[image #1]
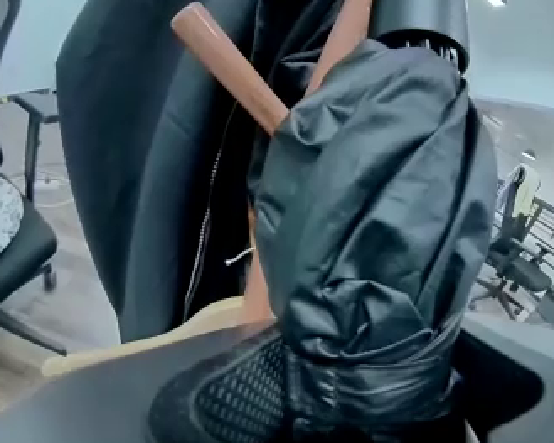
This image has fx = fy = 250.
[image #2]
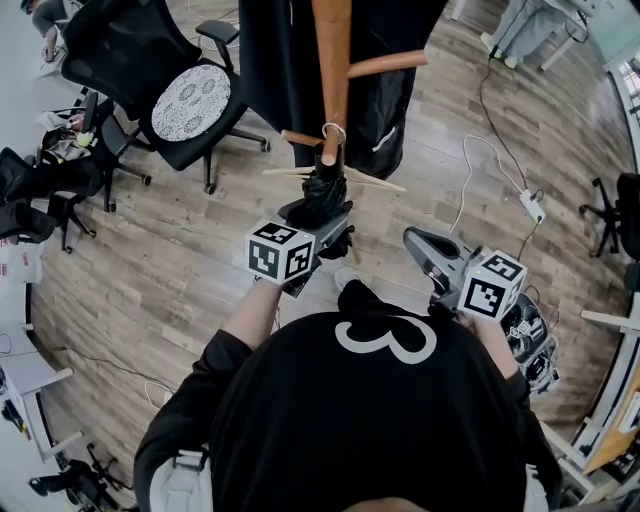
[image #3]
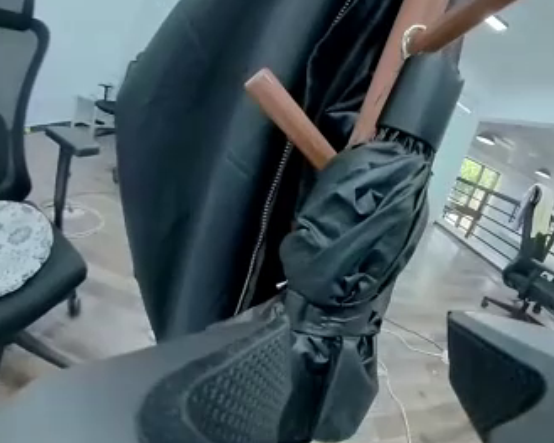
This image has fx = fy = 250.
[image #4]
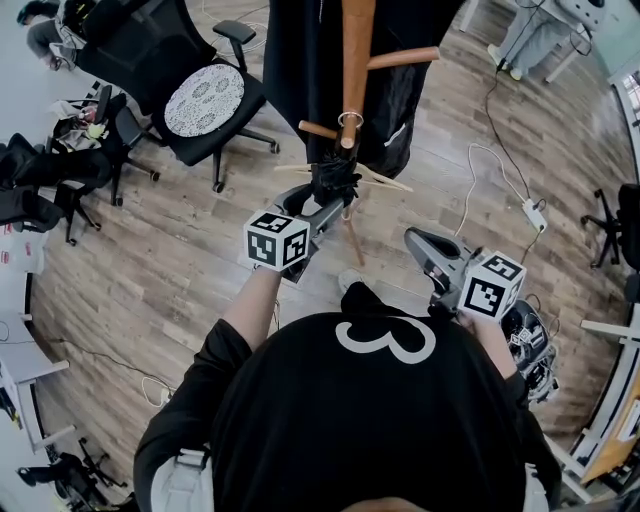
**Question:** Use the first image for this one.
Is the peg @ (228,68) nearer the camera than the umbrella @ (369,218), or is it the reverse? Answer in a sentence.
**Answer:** The umbrella is closest.

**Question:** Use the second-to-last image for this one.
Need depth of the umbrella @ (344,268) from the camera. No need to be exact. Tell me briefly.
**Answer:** About 11 centimeters from the camera.

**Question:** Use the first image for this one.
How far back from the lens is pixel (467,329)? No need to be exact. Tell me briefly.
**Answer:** 7 centimeters, roughly.

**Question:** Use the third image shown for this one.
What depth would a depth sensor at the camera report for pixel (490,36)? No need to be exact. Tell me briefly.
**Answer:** Around 218 centimeters.

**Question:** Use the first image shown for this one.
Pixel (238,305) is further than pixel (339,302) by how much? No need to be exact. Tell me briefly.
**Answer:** Approximately 17 centimeters.

